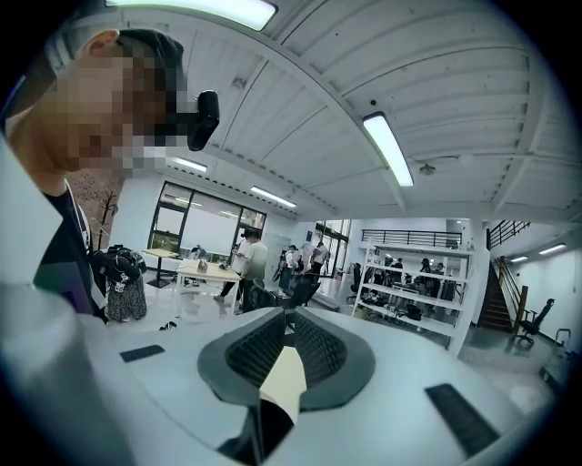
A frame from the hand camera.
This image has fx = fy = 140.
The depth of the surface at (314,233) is 553 centimeters.
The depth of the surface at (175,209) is 349 centimeters.
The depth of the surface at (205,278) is 185 centimeters.
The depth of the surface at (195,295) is 256 centimeters.
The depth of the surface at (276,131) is 159 centimeters.
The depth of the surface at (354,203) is 330 centimeters.
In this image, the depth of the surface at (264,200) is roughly 471 centimeters.
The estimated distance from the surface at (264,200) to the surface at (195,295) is 356 centimeters.
